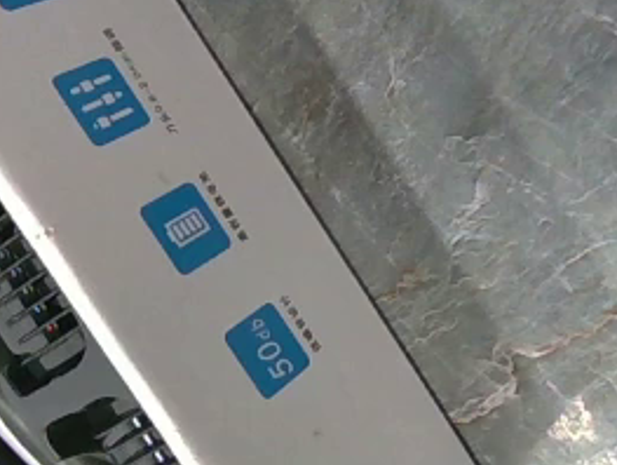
<question>I'm trying to figure out how much farther back the surface at <341, 217> is than the surface at <500, 3>. Any idea in cm? Number only.</question>
<answer>4.3</answer>
<question>please estimate depth for the surface at <475, 391>
(Unit: cm) Number only.</question>
<answer>19.8</answer>
<question>What's the range from the camera to the surface at <517, 271> in cm? Number only.</question>
<answer>17.8</answer>
<question>The surface at <200, 449> or the surface at <263, 76>: which one is farther away from the camera?</question>
<answer>surface at <263, 76></answer>
